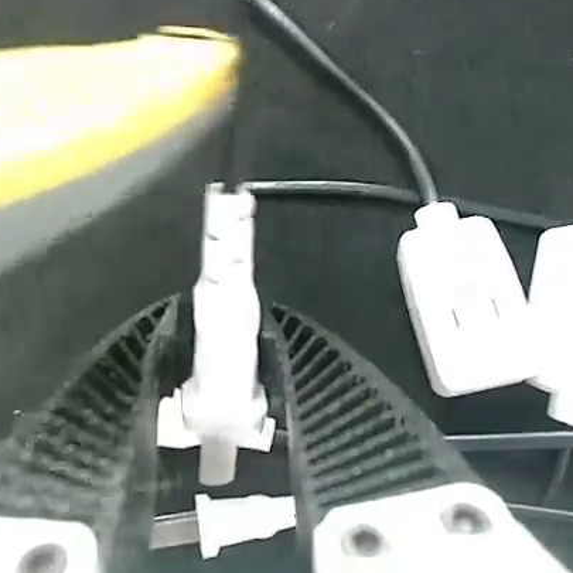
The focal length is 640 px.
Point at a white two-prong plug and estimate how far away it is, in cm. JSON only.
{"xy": [220, 369], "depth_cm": 12.0}
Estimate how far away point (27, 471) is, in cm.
8.6
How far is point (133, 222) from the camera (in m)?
0.218
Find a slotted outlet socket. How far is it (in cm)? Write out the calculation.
Location: (464, 304)
Edge pixels: (439, 202), (489, 388)
Span in the image = sqrt((489 - 439)**2 + (388 - 202)**2) = 193 px
Actual span ~ 5.7 cm
Distance from the camera = focal length * actual span / span in the image = 640 * 5.7 / 193 = 18.9 cm
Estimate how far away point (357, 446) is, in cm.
9.2
